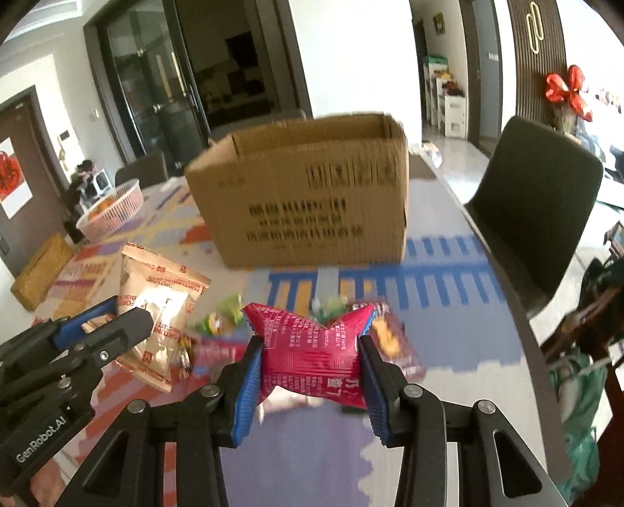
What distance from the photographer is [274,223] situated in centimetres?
27.8

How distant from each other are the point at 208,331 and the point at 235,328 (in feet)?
0.103

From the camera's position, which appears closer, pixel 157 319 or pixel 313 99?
pixel 157 319

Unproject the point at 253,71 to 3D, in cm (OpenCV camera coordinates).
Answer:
(-80.5, -255.5, 286.6)

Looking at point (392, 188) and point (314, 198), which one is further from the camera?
point (314, 198)

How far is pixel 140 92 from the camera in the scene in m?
1.321

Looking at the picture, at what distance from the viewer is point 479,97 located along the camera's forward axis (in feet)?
7.622

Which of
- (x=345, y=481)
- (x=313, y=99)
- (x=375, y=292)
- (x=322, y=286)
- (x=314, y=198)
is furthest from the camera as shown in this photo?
(x=313, y=99)

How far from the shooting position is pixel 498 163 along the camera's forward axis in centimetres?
57.7

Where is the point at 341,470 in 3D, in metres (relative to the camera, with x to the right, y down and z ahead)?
(0.023, 0.162, 0.142)

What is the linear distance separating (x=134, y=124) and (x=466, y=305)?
89.36 inches

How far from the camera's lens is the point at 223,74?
288.4 centimetres

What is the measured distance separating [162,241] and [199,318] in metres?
0.259

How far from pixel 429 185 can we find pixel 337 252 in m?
0.265

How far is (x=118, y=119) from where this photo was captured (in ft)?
4.614

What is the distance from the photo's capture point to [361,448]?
0.154m

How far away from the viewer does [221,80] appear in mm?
2949

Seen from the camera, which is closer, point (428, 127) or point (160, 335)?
point (160, 335)

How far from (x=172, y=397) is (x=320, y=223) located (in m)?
0.244

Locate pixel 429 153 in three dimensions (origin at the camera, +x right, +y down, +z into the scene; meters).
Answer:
(0.928, -0.813, 1.795)

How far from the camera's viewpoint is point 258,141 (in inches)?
14.02

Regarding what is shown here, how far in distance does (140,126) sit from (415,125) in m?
1.965

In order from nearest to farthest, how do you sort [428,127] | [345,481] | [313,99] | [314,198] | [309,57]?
[345,481] → [314,198] → [309,57] → [313,99] → [428,127]
